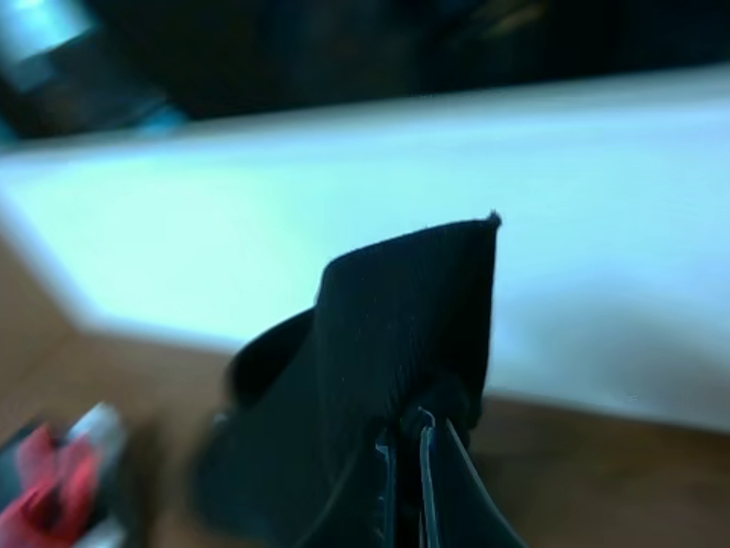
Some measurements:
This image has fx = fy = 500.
- What's the distance to point (609,445) from the camera position in centimetres? Roughly is fine.
- 55 cm.
- Estimate depth: point (49,320). Measure in centimetres. Roughly is fine.
- 108 cm.
- Judging by depth only, is point (174,396) nearer to the viewer than point (645,86)?
- No.
- How far away from the viewer does point (145,440) sit in centimetres? Roughly is fine.
- 80 cm.
- What's the distance from my viewpoint to point (263,134) in centimetres? Roughly is fine.
- 54 cm.
- Guess how far point (88,481) is from the lens. Measure in centimetres. Roughly is fine.
- 64 cm.
- From point (49,320), how far is point (609,445) in centimetres? Roughly is fine.
- 108 cm.
